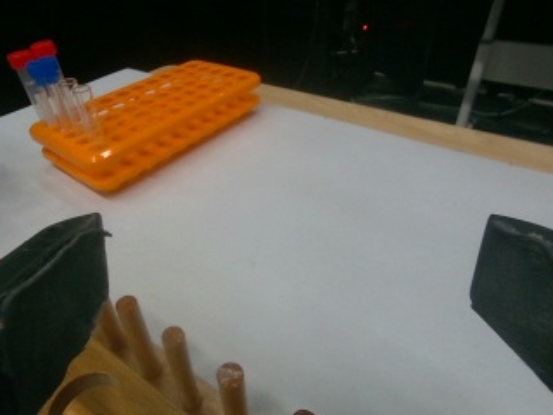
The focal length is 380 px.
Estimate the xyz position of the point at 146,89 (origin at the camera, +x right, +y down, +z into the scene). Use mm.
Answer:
(-156, -141, 437)

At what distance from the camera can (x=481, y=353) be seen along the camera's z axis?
0.22 m

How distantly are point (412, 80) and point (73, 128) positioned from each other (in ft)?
5.46

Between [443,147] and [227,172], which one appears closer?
[227,172]

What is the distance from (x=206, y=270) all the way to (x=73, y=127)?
19.5 centimetres

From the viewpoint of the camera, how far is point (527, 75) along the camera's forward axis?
1448mm

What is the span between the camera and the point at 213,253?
28.9 centimetres

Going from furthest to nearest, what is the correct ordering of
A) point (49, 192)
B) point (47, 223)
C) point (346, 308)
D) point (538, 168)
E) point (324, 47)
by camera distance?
1. point (324, 47)
2. point (538, 168)
3. point (49, 192)
4. point (47, 223)
5. point (346, 308)

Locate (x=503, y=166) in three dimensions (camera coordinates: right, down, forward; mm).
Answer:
(216, -39, 373)

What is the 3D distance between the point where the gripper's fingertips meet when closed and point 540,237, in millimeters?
62

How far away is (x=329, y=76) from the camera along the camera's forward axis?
1.71m

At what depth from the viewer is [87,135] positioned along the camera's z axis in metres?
0.33

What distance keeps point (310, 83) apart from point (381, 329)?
5.011 feet

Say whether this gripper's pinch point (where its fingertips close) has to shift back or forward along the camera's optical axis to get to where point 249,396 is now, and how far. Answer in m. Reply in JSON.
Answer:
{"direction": "forward", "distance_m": 0.091}

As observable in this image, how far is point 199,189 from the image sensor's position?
35.6cm

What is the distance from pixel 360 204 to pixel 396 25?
1.76 meters

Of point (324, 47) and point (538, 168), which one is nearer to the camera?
point (538, 168)

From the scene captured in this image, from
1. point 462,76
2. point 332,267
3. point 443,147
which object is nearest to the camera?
point 332,267

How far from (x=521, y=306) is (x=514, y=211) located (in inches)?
11.25

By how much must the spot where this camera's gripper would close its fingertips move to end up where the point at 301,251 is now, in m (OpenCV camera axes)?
(0.018, 0.027, 0.177)

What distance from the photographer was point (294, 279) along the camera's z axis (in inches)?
10.58

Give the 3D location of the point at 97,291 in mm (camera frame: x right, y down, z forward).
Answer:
(-39, 18, 79)

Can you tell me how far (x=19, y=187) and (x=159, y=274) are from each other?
21.1 centimetres

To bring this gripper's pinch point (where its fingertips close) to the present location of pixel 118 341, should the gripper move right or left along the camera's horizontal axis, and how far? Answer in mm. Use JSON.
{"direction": "left", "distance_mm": 89}

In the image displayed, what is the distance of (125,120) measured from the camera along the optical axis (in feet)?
1.22

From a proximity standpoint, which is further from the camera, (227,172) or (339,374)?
(227,172)

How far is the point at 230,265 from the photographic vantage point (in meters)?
0.28
